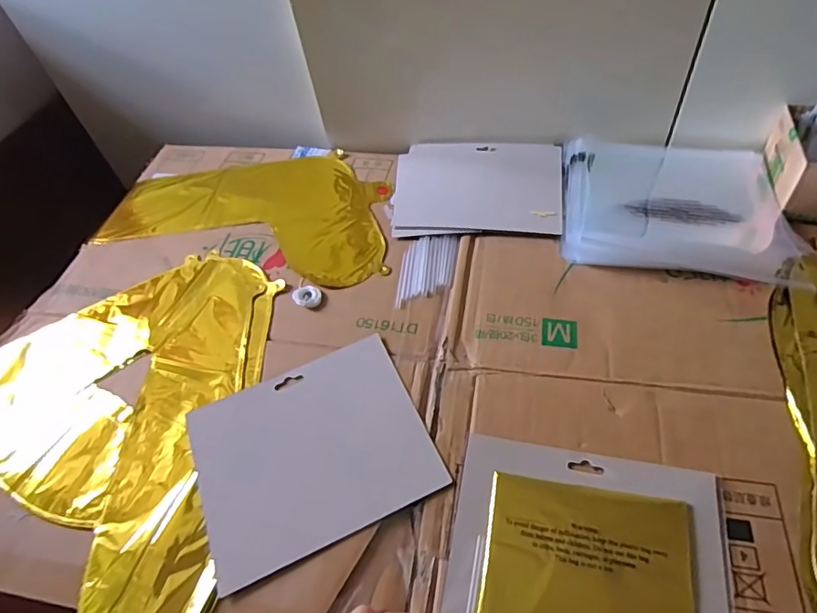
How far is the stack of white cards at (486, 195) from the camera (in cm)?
64.3
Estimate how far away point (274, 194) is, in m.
0.670
